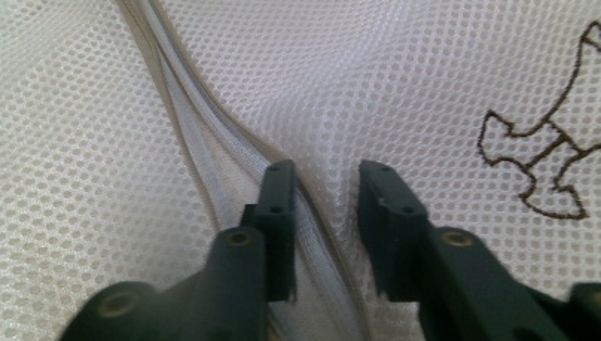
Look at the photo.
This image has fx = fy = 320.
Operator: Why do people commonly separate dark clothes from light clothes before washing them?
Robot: People separate them so that dye from the dark clothes does not stain the light ones.
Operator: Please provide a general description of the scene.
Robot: The view is filled with a pale, perforated textile crossed by grey strips that run from the top towards the bottom. A dark outline is stitched on the right side, and the black parts of a gripper appear in the foreground.
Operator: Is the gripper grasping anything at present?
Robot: No, the gripper appears to be open, with nothing clearly held in its jaws.
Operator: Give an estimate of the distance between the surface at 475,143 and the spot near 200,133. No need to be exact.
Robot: 10 centimeters.
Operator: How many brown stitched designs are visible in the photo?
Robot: One, partly in view.
